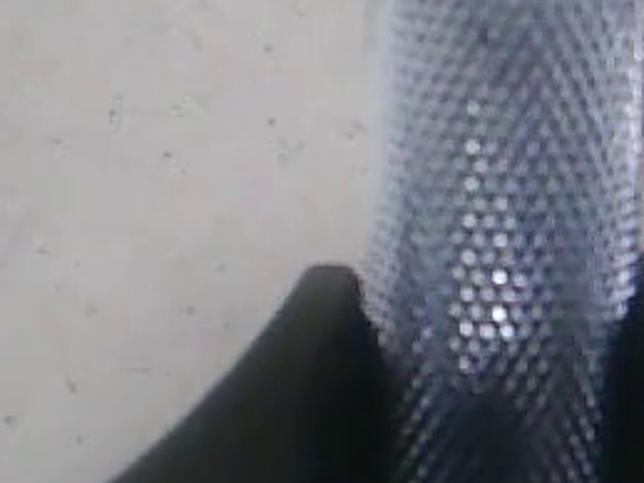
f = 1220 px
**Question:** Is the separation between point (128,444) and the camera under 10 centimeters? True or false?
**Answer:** False.

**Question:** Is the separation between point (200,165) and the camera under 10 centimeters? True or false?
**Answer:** False.

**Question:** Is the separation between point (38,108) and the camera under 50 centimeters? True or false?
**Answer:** True.

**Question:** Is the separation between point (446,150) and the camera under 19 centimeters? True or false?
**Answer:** True.

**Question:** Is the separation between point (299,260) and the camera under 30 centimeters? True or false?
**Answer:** True.

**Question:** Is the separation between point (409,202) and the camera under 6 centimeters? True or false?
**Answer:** False.

